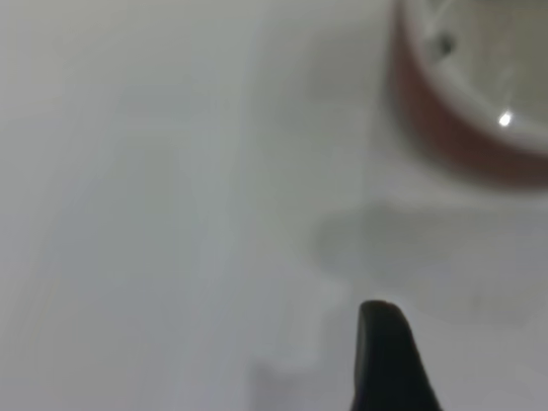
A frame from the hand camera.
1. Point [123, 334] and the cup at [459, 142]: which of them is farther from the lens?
Point [123, 334].
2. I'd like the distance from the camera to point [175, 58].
28.4 centimetres.
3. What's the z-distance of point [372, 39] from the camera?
26.4 centimetres.
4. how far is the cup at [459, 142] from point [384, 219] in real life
4.3 centimetres.
